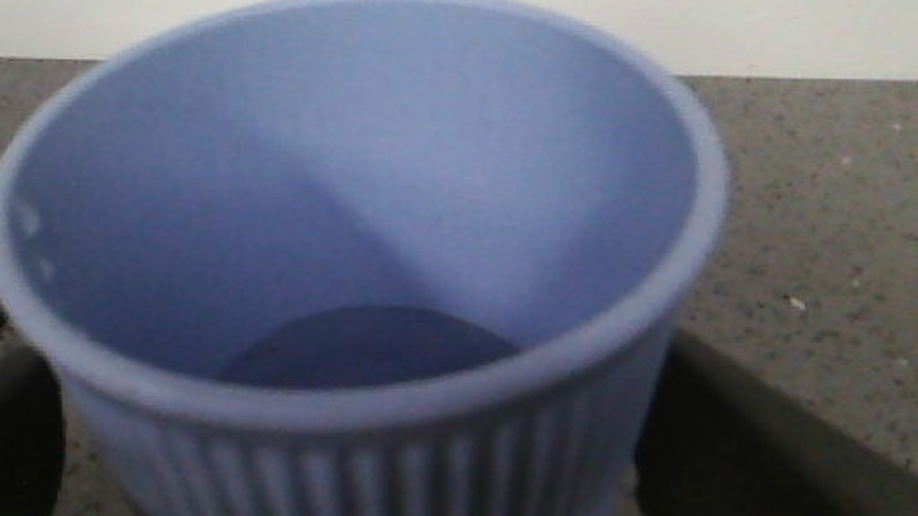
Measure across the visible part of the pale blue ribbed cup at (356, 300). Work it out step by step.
Real span: about 5.8 cm
Edge pixels: (0, 300), (678, 300)
Apparent span = 678 - 0 = 678 px
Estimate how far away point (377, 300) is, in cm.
13.9
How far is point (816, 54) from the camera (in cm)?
30.7
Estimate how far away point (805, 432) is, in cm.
7.8
